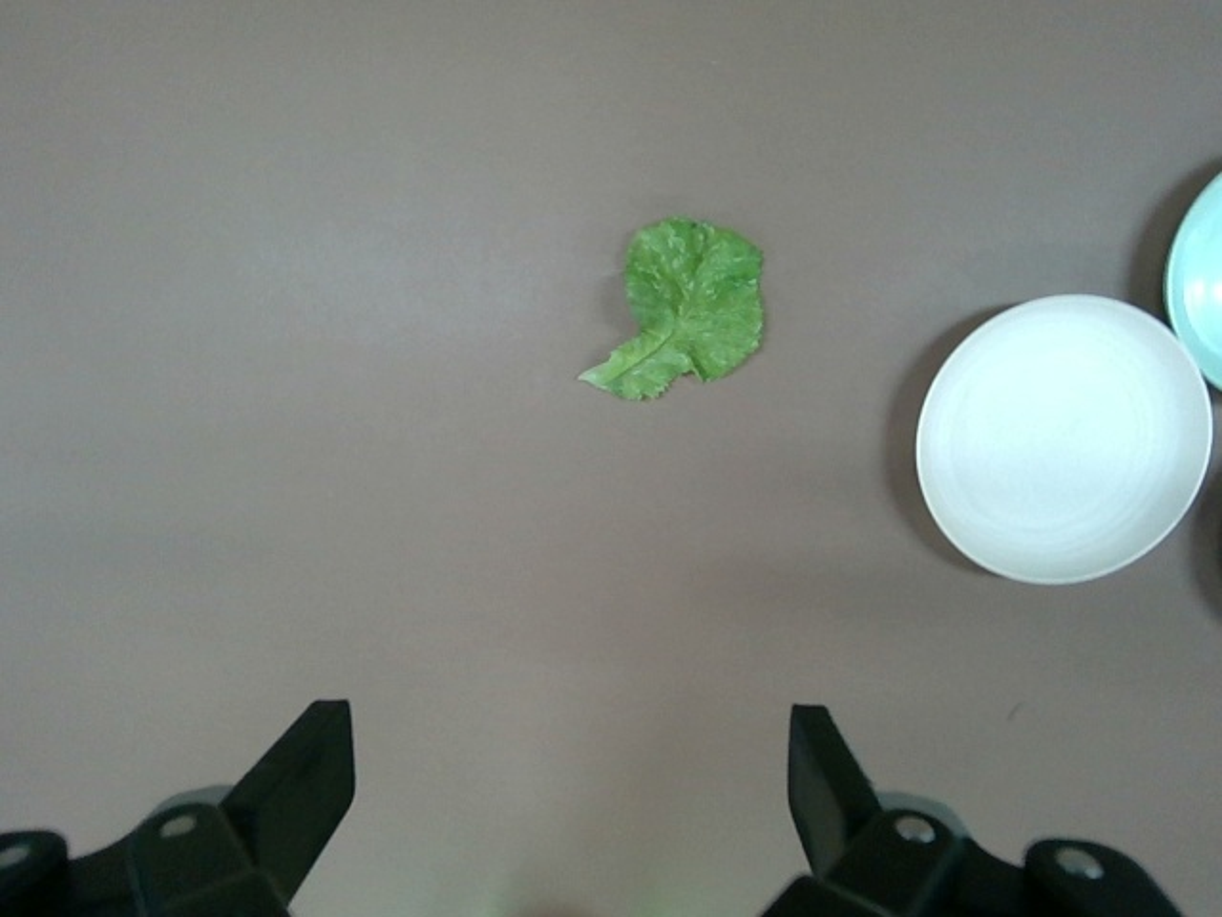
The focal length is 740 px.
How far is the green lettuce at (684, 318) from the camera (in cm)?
58.0
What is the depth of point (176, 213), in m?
0.61
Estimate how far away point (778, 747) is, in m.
0.65
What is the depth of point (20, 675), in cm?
67.3
